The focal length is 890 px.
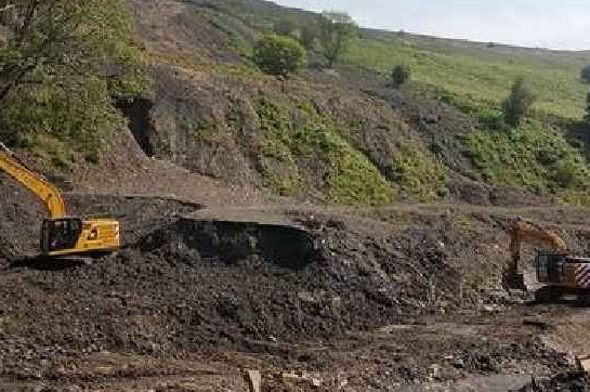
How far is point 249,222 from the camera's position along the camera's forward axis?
28.0 m

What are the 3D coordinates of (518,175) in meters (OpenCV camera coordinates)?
(14.67, -1.32, 58.25)

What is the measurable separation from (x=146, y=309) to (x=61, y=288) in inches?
96.1

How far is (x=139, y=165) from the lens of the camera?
132ft

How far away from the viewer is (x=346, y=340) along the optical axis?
24.7 metres

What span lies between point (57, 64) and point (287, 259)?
1244 centimetres

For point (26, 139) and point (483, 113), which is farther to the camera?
point (483, 113)

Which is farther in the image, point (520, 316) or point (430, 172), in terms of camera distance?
point (430, 172)

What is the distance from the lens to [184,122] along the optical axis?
149 feet

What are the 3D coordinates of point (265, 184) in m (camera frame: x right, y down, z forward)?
(-1.47, -0.57, 44.68)

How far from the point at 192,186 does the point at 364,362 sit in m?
19.2

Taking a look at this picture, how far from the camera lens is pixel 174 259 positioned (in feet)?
86.2

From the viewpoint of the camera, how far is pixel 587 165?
212 feet

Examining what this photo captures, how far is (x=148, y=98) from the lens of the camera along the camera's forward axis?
4426cm

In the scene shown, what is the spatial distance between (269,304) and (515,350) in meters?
7.00

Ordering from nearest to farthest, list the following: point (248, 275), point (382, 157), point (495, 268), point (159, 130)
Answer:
1. point (248, 275)
2. point (495, 268)
3. point (159, 130)
4. point (382, 157)

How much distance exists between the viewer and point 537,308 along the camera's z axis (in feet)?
100.0

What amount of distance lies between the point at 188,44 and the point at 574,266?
51.1 metres

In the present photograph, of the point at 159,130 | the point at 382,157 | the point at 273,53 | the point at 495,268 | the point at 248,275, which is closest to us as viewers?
the point at 248,275

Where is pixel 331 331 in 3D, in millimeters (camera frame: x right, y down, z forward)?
(1050, 3875, 25180)

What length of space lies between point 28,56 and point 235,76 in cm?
2226

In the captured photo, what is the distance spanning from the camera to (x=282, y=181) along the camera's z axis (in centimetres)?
4546

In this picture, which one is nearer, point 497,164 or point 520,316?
point 520,316
